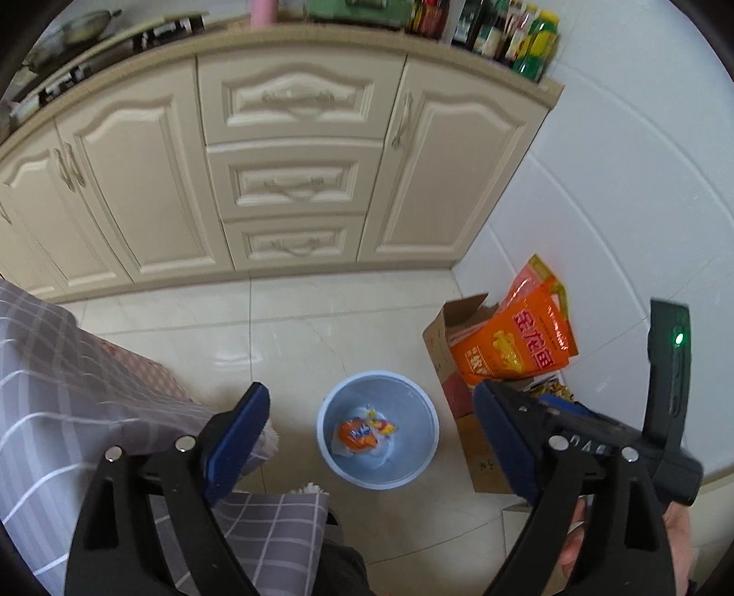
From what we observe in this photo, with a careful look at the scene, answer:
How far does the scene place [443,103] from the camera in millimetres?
512

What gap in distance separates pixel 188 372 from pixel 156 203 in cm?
51.2

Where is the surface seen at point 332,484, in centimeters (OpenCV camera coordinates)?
(-9.8, 51.2, 65.8)

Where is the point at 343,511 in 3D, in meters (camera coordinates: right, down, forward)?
(-0.067, 0.585, 0.617)

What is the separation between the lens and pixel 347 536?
1.891 ft

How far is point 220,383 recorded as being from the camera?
74.8cm

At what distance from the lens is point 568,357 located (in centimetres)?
58.6

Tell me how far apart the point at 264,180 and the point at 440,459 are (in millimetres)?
915

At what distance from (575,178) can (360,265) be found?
749 millimetres

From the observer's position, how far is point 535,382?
0.66 meters

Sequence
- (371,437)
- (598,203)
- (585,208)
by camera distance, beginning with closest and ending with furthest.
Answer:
(598,203)
(585,208)
(371,437)

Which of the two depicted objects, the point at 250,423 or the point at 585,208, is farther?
the point at 585,208

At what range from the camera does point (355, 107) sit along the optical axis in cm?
50.0

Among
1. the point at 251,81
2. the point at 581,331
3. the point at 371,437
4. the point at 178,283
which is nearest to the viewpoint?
the point at 251,81

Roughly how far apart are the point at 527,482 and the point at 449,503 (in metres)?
0.86

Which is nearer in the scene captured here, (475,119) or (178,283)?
(475,119)

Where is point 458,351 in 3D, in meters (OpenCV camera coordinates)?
(0.267, 0.156, 0.792)

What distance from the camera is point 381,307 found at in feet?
3.28

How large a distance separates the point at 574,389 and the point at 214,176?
1.04 meters

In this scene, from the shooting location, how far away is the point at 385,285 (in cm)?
105.0

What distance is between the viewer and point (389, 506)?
2.120 ft

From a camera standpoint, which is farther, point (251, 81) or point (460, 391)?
point (460, 391)

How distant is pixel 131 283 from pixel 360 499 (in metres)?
1.04
